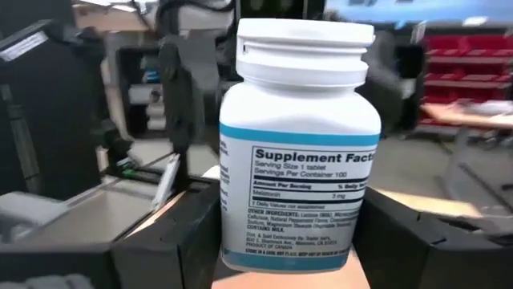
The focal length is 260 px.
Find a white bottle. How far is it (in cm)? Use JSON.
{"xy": [300, 128], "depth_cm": 7.1}
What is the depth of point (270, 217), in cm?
8.0
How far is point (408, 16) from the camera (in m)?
4.078
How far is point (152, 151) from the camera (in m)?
3.460
